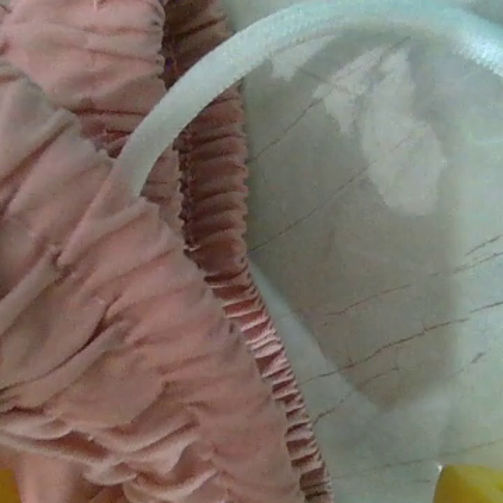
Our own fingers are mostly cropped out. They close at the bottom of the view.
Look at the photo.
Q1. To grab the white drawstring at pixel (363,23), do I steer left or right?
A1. Right, that's it.

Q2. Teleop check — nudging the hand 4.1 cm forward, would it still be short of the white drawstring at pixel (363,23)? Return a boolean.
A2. False

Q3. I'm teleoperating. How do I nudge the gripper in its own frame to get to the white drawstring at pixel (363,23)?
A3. Move the gripper 2.0 cm right, 7.2 cm up and 2.0 cm forward.

